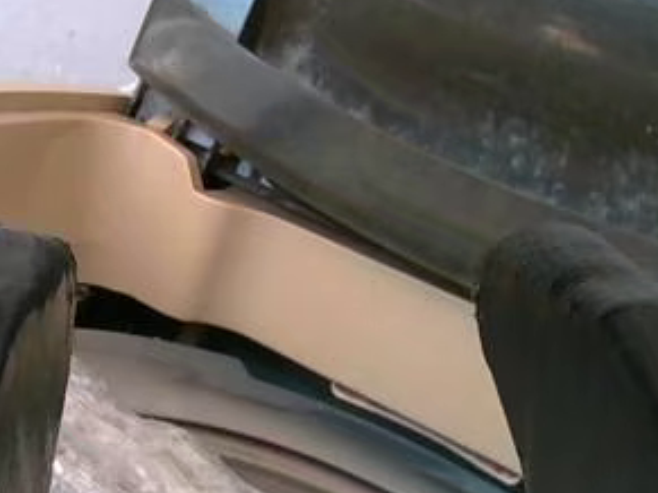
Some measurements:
Input: Need depth of point (489, 270) from the camera.
A) 6.4 centimeters
B) 10.8 centimeters
Output: B)
Input: what depth is point (333, 292) at
A) 48.3 centimeters
B) 84.2 centimeters
C) 146.8 centimeters
Output: A)
Input: Tell me the distance from the viewpoint to point (308, 53).
A) 103.2 centimeters
B) 473.4 centimeters
C) 48.2 centimeters
D) 221.0 centimeters
Output: C)
Input: For this image, determine the depth of point (394, 270).
A) 320.5 centimeters
B) 48.0 centimeters
C) 90.4 centimeters
D) 170.2 centimeters
Output: B)
Input: Give the depth of point (455, 35) relative to the camera.
A) 46.9 centimeters
B) 26.6 centimeters
C) 15.0 centimeters
Output: A)
